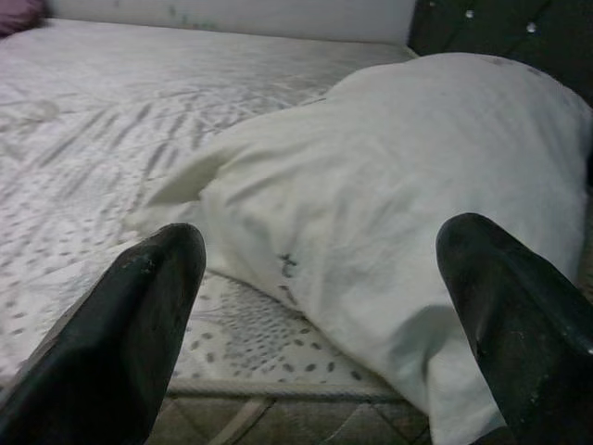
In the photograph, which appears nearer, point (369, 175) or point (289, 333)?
point (369, 175)

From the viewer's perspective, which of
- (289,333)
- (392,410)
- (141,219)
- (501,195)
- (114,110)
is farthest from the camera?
(114,110)

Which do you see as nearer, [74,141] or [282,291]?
[282,291]

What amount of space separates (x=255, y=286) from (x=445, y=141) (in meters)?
0.20

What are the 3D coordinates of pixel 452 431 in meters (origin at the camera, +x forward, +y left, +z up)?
(0.215, -0.088, -0.119)

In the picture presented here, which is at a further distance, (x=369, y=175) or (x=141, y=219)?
(x=141, y=219)

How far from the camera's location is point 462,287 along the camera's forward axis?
0.09m

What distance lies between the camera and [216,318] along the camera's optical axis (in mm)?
321

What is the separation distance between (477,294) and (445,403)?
168 millimetres

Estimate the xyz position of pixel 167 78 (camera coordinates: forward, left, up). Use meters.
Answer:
(0.837, 0.293, 0.321)

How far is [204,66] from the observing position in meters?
0.93

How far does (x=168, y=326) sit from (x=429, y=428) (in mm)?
271

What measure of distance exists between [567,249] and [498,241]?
19.2 cm

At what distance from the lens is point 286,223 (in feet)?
0.94

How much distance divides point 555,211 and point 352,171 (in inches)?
5.32

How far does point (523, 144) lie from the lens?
0.29 meters

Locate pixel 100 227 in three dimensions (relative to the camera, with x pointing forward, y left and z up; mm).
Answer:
(406, 214, -5)

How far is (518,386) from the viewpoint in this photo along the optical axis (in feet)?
0.23

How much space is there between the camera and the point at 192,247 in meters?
0.09

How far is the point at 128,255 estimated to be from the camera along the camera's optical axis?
2.98 inches

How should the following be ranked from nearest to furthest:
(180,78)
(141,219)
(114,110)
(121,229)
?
(141,219) < (121,229) < (114,110) < (180,78)

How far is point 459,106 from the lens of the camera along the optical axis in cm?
32.4

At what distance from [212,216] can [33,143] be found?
0.39 meters
